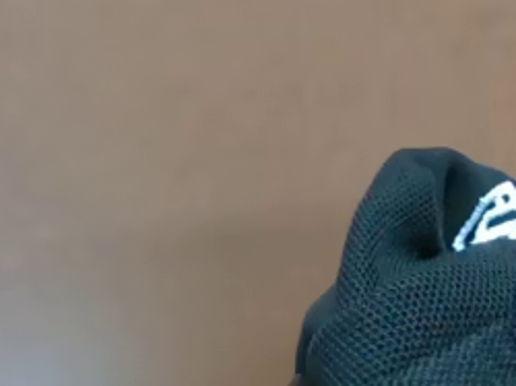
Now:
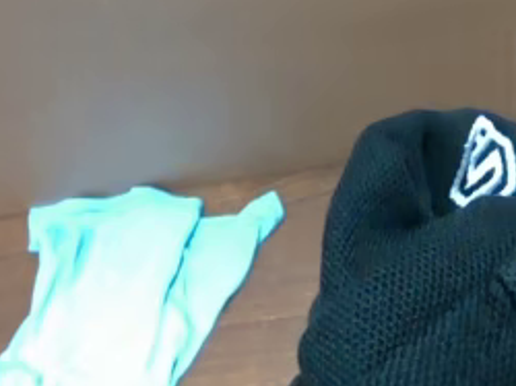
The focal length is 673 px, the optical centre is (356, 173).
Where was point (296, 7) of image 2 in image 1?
[188, 275]
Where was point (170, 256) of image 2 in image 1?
out of view
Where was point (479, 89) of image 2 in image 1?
hidden
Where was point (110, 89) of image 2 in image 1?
out of view
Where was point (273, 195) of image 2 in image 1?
out of view
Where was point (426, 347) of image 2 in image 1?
on the gripper
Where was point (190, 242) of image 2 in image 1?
out of view
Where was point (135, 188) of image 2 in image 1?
out of view
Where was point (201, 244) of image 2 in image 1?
out of view
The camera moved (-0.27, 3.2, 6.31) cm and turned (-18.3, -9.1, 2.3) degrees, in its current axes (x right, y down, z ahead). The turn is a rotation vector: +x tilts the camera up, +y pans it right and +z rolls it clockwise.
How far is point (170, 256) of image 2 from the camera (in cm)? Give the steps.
Match in image 1: out of view, so can't triangulate
Estimated depth ≈ 67.1 cm
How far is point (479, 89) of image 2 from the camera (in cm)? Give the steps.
Match in image 1: hidden, so can't triangulate
Estimated depth ≈ 62.4 cm
